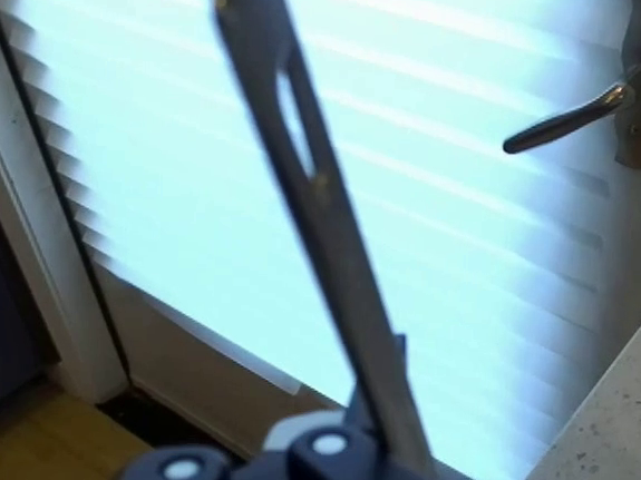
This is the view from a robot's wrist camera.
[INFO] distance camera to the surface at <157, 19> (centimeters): 93.8
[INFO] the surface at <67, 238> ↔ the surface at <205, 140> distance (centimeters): 56.7
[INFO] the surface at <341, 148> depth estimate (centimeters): 82.2
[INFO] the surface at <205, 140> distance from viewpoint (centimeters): 99.5
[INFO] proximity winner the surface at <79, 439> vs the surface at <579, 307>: surface at <579, 307>
